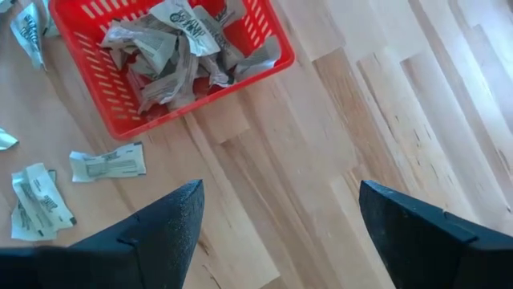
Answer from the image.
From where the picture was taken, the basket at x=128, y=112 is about 22 cm away.
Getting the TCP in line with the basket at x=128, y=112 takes 12 cm left and 0 cm up.
